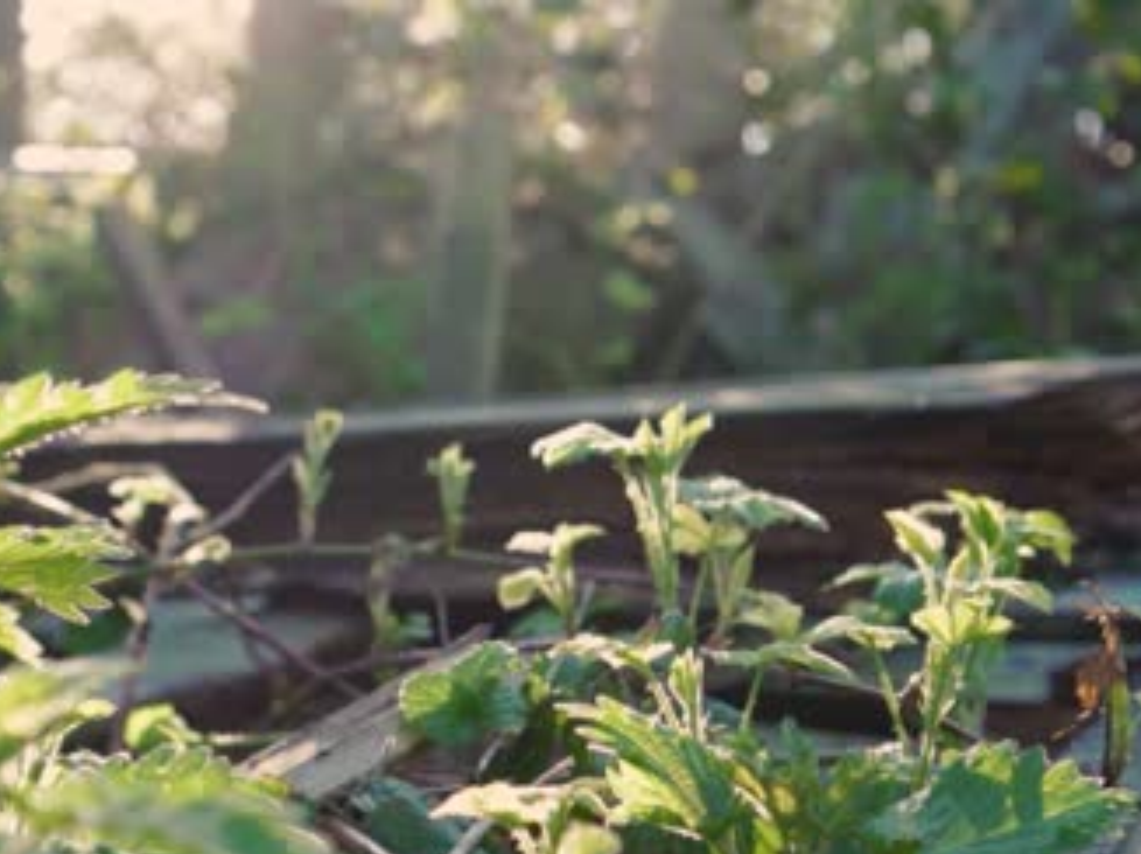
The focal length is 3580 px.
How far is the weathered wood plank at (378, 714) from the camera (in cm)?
118.5
